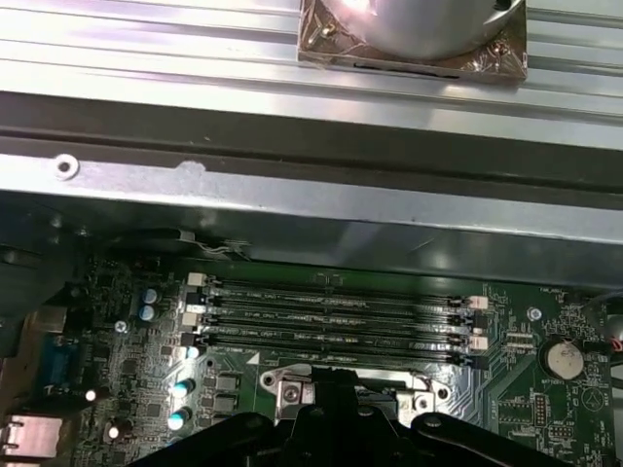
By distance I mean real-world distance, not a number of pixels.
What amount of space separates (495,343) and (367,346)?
74 millimetres

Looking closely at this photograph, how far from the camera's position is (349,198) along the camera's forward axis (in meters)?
0.07

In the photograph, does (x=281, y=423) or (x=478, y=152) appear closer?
(x=478, y=152)

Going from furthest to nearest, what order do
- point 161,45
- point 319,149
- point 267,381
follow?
point 161,45
point 267,381
point 319,149

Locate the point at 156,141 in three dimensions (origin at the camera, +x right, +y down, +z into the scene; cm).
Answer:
(-2.9, -1.8, 7.2)

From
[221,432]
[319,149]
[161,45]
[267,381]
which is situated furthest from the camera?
[161,45]

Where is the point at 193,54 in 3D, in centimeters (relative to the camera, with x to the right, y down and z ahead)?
(-7.9, -12.6, 26.1)

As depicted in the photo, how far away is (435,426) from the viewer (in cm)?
10.7

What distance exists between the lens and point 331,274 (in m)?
0.22

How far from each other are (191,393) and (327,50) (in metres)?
0.24

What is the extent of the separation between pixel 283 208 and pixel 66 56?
0.27 m

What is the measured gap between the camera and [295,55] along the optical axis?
0.27 metres

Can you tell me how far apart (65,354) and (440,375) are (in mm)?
204

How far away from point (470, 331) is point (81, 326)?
209 millimetres

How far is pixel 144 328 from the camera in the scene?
0.21 metres

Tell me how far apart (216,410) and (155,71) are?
0.22 m

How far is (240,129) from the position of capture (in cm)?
7.3

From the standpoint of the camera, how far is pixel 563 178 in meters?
0.07

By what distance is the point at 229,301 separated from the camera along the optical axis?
0.22 metres

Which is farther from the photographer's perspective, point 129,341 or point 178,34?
point 178,34

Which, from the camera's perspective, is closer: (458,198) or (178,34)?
(458,198)

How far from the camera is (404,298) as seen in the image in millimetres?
220

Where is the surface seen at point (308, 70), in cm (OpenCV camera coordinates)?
(-0.1, -11.7, 26.6)
